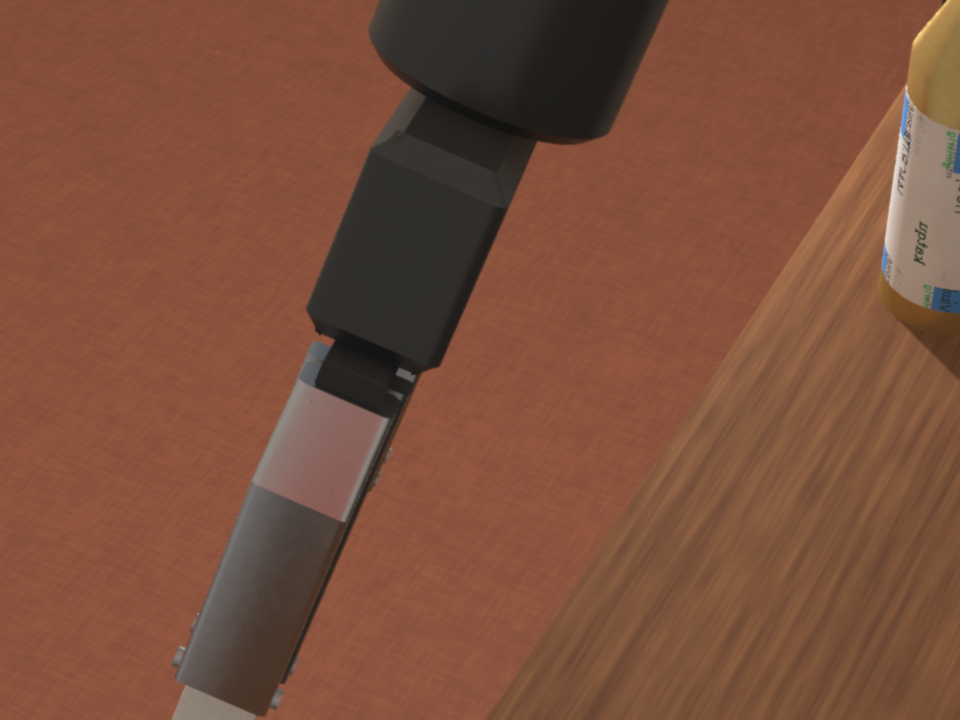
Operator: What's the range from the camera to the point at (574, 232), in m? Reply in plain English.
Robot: From where the picture was taken, the point at (574, 232) is about 2.56 m away.
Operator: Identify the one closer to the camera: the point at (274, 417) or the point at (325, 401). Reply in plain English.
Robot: Between the point at (325, 401) and the point at (274, 417), the nearer to the camera turns out to be the point at (325, 401).
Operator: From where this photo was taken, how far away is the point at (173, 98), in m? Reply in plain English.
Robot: Seen from the camera, the point at (173, 98) lies at a depth of 2.76 m.
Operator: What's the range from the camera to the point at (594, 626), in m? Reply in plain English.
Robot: Along the camera's viewing axis, the point at (594, 626) is 1.01 m out.
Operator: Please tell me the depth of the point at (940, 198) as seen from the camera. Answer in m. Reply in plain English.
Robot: The range from the camera to the point at (940, 198) is 1.10 m.
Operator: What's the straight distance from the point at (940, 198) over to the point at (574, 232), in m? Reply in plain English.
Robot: Between the point at (940, 198) and the point at (574, 232), the distance is 1.47 m.
